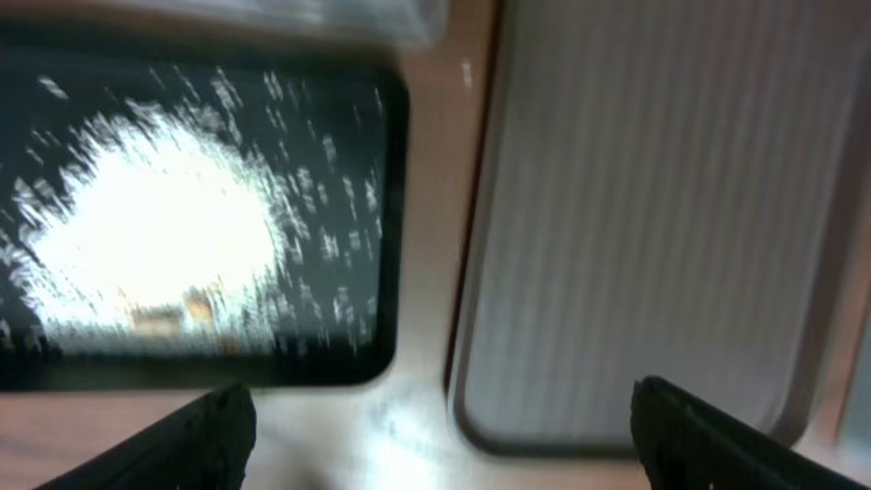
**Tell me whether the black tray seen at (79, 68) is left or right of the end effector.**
Left, as far as I can tell.

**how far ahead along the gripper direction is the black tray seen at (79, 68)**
Still 7.4 inches.

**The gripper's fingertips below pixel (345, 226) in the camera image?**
Yes.

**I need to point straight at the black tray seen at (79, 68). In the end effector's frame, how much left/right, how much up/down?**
Move the gripper 7.8 inches left and 2.1 inches up.

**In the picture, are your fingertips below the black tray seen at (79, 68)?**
Yes.

